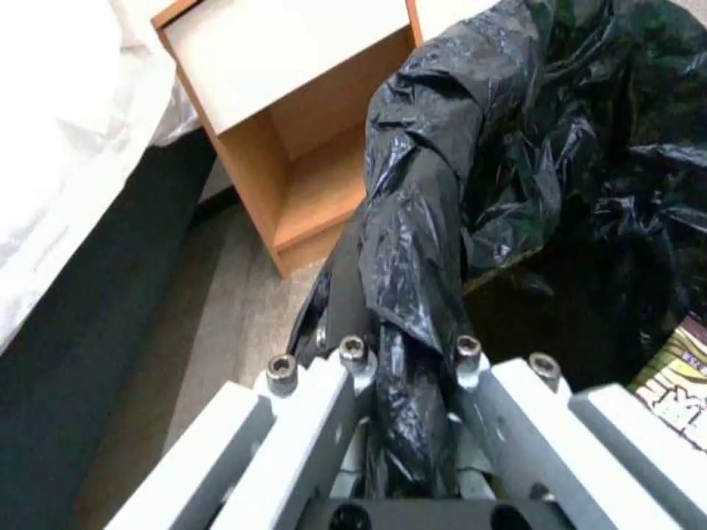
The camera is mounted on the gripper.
Q1. how far away is the point at <370, 275> from the camera in this shot
Answer in centimetres. No need to be exact.
A1. 10 centimetres

Q2. Find the distance between the black bag @ <434, 191> and the point at <164, 44>. Answer in centimetres. No need to be exact.
A2. 61 centimetres

Q3. Checking: how far is the black bag @ <434, 191> from my camera right now? Answer in centimetres. No need to be exact.
A3. 12 centimetres

Q4. closer to camera: the point at <50, 389> or the point at <370, 28>?
A4. The point at <50, 389>

Q5. Depth-wise, which is further back, the point at <496, 71> or the point at <164, 44>?
A5. The point at <164, 44>

Q6. In this image, is the point at <637, 118> over 10 centimetres away from the camera?
A6. Yes

Q7. Need depth of the point at <605, 157> from the camera. Answer in centimetres. No need to be exact.
A7. 19 centimetres

